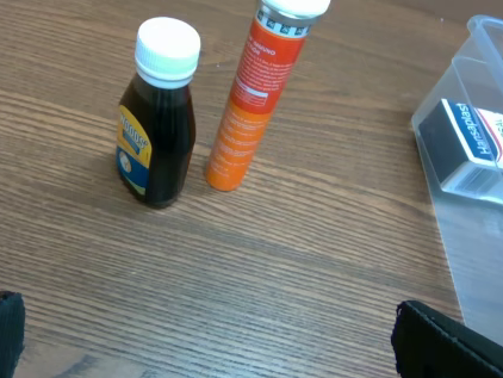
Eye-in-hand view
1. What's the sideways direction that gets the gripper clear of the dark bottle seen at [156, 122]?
Right.
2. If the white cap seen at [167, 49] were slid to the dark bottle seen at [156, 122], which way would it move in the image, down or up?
Down.
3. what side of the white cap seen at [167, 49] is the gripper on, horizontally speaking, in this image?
Right.
